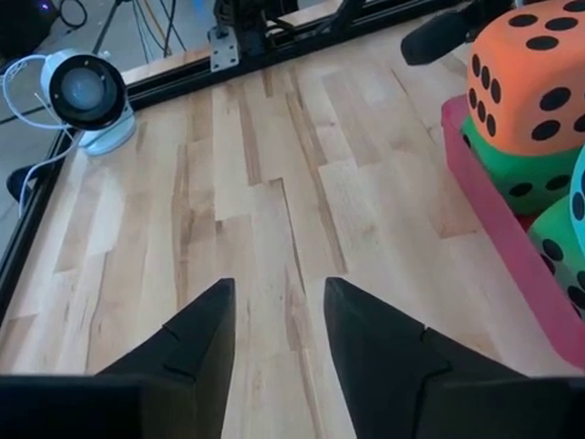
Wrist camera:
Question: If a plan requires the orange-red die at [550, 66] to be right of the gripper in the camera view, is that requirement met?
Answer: Yes

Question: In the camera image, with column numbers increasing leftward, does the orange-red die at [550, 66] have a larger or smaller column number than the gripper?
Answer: Smaller

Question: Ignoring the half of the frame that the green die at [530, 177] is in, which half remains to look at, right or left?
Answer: Left

